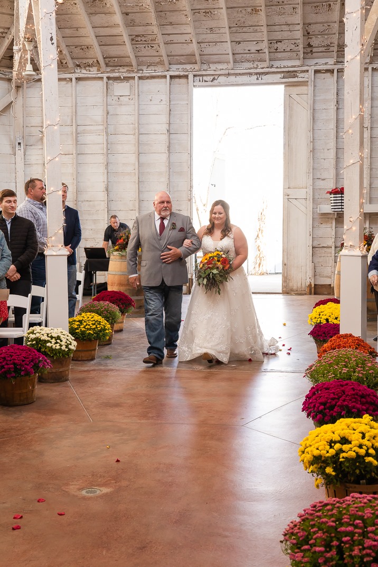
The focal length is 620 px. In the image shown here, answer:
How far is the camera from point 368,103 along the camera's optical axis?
12.4 meters

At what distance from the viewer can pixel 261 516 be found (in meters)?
2.99

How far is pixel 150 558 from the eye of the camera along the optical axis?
261 centimetres

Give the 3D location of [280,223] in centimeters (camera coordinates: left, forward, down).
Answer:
(-264, 1781, -172)

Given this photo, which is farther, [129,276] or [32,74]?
[32,74]

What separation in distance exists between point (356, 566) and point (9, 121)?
13.1m

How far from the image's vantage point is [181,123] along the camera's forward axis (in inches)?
519

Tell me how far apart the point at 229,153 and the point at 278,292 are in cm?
632

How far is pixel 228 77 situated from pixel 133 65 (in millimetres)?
2022

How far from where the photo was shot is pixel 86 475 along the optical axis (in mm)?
3502

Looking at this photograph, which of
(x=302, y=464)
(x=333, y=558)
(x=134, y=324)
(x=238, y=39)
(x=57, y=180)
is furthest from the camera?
(x=238, y=39)

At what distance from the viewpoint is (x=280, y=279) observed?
651 inches

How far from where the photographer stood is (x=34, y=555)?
8.63ft

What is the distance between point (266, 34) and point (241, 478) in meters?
10.7

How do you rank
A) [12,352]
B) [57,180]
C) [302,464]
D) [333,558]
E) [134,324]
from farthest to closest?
[134,324] → [57,180] → [12,352] → [302,464] → [333,558]

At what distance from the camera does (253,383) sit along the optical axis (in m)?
5.63

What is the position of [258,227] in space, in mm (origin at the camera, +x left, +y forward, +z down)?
(-1995, 17656, -1588)

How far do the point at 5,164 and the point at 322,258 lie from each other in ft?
23.2

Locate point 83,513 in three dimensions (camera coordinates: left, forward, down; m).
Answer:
(0.52, 3.02, 1.12)

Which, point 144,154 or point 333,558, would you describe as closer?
point 333,558

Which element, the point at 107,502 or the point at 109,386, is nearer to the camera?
the point at 107,502

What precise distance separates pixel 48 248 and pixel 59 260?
171mm

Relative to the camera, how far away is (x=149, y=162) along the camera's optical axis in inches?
523
